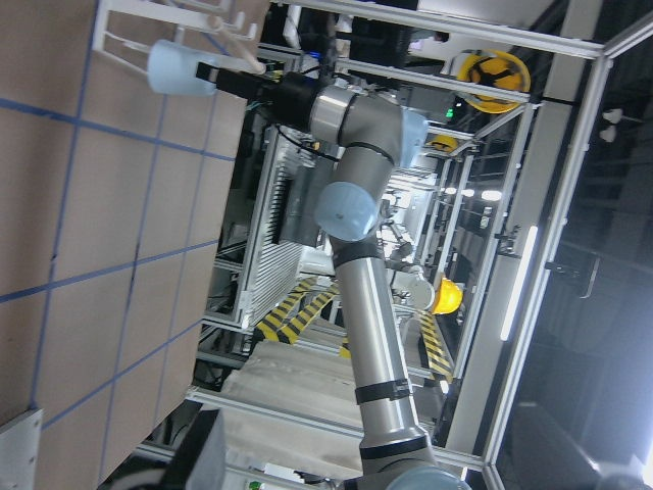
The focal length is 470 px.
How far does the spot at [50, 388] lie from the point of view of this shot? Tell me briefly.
Looking through the camera, the spot at [50, 388] is about 78.1 cm away.

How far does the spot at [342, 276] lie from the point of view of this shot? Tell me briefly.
Looking through the camera, the spot at [342, 276] is about 67.4 cm away.

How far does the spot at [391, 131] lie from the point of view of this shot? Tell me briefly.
Looking through the camera, the spot at [391, 131] is about 60.7 cm away.

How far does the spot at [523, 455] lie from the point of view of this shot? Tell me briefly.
Looking through the camera, the spot at [523, 455] is about 13.7 cm away.

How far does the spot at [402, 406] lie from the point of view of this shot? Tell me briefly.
Looking through the camera, the spot at [402, 406] is about 61.6 cm away.

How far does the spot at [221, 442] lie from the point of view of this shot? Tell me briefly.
Looking through the camera, the spot at [221, 442] is about 15.3 cm away.

